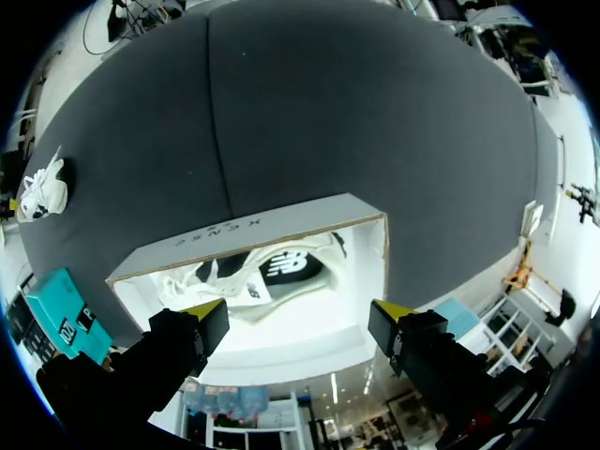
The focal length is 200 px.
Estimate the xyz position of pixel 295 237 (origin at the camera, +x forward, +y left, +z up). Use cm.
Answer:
(18.4, 0.5, -0.7)

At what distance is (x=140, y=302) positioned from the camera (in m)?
0.230

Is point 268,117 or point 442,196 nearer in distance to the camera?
point 268,117

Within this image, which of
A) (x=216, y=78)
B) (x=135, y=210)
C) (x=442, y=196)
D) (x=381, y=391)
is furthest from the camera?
(x=381, y=391)

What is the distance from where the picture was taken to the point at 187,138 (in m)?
0.219

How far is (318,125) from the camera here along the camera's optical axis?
239mm

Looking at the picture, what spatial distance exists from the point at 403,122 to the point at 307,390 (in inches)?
110.75

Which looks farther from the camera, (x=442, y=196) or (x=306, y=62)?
(x=442, y=196)

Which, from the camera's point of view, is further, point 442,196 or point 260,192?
point 442,196

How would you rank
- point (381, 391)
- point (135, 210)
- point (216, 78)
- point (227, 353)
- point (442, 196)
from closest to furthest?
point (216, 78) < point (135, 210) < point (442, 196) < point (227, 353) < point (381, 391)

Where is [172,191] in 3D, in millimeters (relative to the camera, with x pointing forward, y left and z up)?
(242, 186, 56)

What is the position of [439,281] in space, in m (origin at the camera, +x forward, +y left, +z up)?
(0.391, -0.342, -0.128)

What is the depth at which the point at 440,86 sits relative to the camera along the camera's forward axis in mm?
226

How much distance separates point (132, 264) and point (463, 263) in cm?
70.2

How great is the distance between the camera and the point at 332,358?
32.8cm

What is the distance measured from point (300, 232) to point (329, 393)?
301.7 centimetres

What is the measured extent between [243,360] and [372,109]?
0.526 meters

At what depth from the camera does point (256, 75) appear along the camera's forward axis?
0.201m

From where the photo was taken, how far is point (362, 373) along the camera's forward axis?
198.9 centimetres

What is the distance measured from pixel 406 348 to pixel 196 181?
28.7 centimetres

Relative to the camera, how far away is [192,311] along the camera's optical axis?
3.25 inches

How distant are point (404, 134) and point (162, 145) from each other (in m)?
0.367

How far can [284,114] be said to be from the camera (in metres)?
0.229
